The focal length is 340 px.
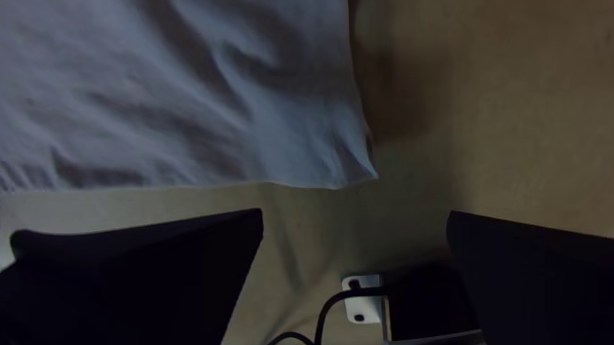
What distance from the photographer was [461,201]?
0.17 meters

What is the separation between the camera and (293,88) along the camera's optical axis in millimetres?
149

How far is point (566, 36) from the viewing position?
11.9 cm

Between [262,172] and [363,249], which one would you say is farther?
[363,249]

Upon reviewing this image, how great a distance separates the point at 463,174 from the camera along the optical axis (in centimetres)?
16.5

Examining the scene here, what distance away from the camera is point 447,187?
170 mm

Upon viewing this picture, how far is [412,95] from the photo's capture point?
0.15 m

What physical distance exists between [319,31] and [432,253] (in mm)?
147

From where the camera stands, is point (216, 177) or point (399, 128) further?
point (216, 177)

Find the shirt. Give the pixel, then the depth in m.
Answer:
[181, 87], 0.159 m

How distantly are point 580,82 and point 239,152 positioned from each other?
187 millimetres

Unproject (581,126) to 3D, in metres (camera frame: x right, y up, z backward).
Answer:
(0.153, 0.022, -0.141)

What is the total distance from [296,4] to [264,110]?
0.05m

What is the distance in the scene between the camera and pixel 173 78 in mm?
157

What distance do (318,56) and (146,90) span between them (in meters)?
0.10

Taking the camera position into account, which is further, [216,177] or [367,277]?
[367,277]

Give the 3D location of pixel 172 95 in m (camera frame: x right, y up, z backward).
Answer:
(-0.071, 0.038, -0.162)

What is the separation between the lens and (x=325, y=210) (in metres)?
0.19
